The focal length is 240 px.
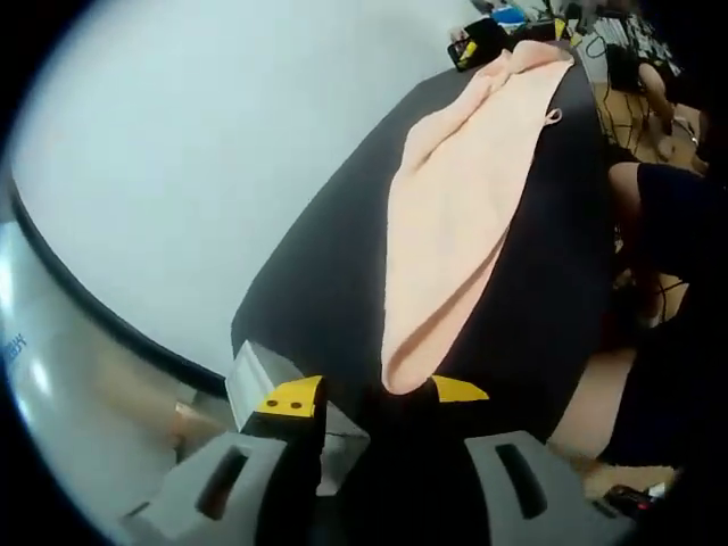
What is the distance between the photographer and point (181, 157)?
1.458 feet

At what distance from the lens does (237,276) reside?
0.613 meters

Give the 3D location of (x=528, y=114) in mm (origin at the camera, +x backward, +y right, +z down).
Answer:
(-212, 208, -210)

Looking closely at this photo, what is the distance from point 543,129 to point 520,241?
17.3cm

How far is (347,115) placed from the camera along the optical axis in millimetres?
678

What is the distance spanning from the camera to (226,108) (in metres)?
0.474

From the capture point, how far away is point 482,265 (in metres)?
0.162

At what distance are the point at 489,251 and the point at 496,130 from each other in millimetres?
202

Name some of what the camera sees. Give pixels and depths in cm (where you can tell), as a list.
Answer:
- black table (307, 284): 37.5 cm
- long peach towel (455, 193)
- person (671, 228)

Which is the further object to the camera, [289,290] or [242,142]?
[242,142]

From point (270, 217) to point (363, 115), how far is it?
1.563ft

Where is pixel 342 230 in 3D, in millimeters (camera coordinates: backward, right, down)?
(-392, -45, -71)

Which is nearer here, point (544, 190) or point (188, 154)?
point (544, 190)

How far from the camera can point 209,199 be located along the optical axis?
0.525 metres

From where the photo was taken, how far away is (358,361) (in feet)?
0.696

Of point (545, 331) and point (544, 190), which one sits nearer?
point (545, 331)

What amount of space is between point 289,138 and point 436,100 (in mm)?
427

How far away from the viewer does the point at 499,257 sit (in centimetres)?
16.4
